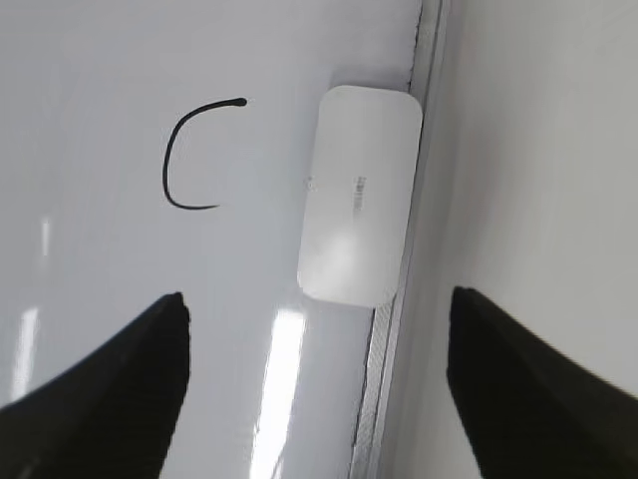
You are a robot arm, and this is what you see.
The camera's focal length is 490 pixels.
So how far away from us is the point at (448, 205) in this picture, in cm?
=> Maybe 32.5 cm.
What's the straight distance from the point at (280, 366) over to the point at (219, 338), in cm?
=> Roughly 4.5 cm.
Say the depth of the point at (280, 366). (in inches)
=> Close to 12.9 in.
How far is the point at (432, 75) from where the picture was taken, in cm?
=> The point at (432, 75) sits about 32.2 cm away.
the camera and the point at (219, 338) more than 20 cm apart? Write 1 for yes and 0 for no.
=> 1
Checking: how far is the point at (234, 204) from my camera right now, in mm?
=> Looks like 328 mm.
